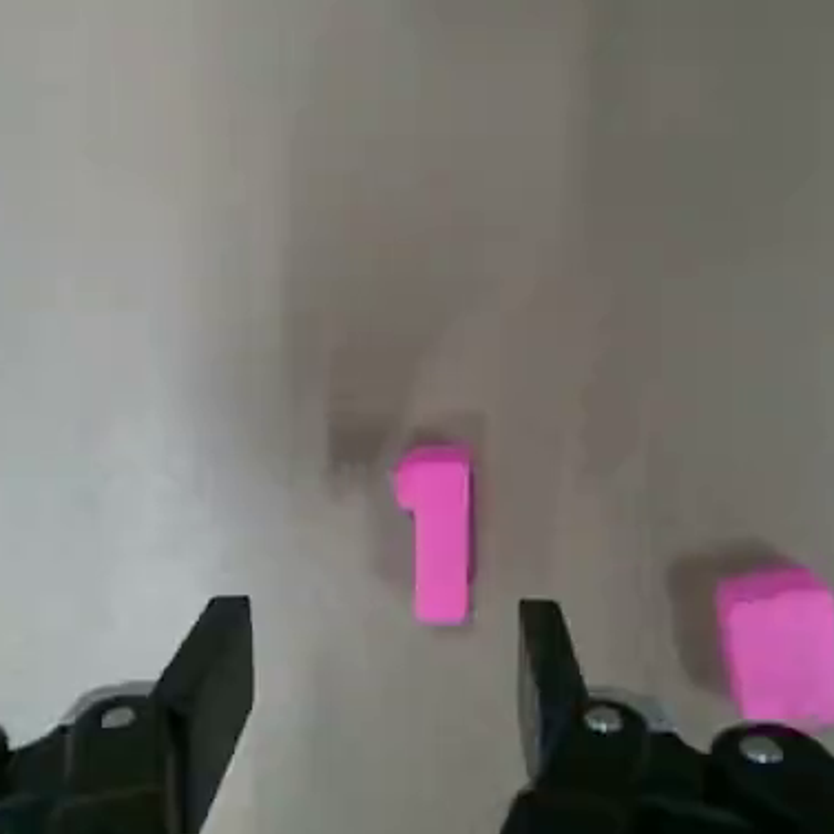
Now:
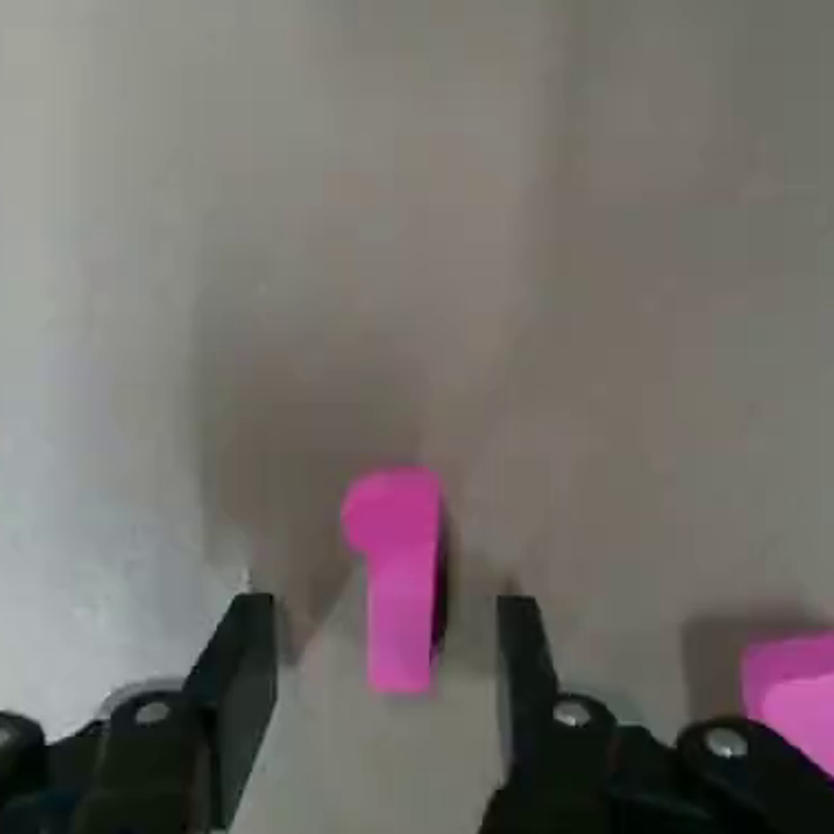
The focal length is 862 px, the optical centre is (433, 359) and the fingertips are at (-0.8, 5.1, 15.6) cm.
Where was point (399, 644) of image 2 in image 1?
[437, 585]
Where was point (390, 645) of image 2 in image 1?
[430, 585]
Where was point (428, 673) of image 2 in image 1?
[463, 606]
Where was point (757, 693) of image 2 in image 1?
[724, 615]
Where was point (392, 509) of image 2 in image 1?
[433, 472]
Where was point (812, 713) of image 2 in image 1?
[766, 630]
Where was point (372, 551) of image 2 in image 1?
[417, 511]
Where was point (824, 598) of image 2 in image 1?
[780, 540]
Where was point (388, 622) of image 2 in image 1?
[428, 569]
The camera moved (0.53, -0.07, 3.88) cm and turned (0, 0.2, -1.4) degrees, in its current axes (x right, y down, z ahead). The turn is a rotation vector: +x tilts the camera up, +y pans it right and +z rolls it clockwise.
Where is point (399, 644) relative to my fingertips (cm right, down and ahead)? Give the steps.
Match in image 1: (437, 585)
Lens distortion: small
Corrected for the turn = (437, 585) rotated by (0, -0.2, 1.4) degrees = (428, 585)
Disparity in y = 585 - 644 = -59 px
Pixels from centre = 585 - 359 = 226 px
Depth = (focal length × move down - pixels from centre × move ahead) / disparity = (862 × (-0.07) - 226 × 3.88) / (-59) = (-60.34 - 876.88) / (-59) = -937.22 / (-59) = 15.9 cm
Right of the camera = (x - centre x) × depth / focal length = (399 - 433) × 15.9 / 862 = -0.6 cm
Down from the camera = (y - centre y) × depth / focal length = (644 - 359) × 15.9 / 862 = 5.3 cm
Offset = (right, down, depth) - fingertips = (-0.6, 5.3, 15.9) - (-0.8, 5.1, 15.6) = (0.2, 0.2, 0.3) cm
Between the fingers? yes
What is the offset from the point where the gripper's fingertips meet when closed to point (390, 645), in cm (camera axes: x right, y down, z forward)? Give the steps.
Match in image 1: (430, 585)
Lens distortion: small
Corrected for the turn = (430, 585) rotated by (0, -0.2, 1.4) degrees = (421, 585)
Disparity in y = 585 - 645 = -60 px
Pixels from centre = 585 - 359 = 226 px
Depth = (focal length × move down - pixels from centre × move ahead) / disparity = (862 × (-0.07) - 226 × 3.88) / (-60) = (-60.34 - 876.88) / (-60) = -937.22 / (-60) = 15.6 cm
Right of the camera = (x - centre x) × depth / focal length = (390 - 433) × 15.6 / 862 = -0.8 cm
Down from the camera = (y - centre y) × depth / focal length = (645 - 359) × 15.6 / 862 = 5.2 cm
Offset = (right, down, depth) - fingertips = (-0.8, 5.2, 15.6) - (-0.8, 5.1, 15.6) = (0.0, 0.1, 0.0) cm
Between the fingers? yes
